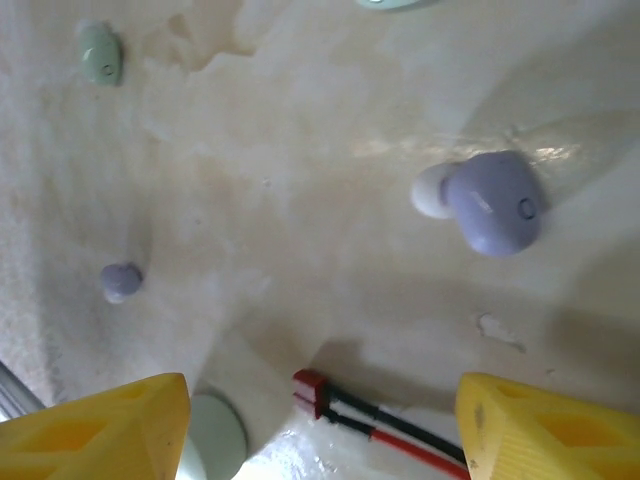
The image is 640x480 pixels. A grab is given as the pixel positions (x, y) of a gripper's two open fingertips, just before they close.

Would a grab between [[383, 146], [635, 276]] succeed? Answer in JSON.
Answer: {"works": false, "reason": "slips"}

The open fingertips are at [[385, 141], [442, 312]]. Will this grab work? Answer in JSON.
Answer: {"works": false, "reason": "slips"}

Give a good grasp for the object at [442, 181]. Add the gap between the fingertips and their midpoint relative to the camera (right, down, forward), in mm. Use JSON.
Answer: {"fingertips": [[442, 115], [522, 291]], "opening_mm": 43, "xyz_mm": [36, -8, 86]}

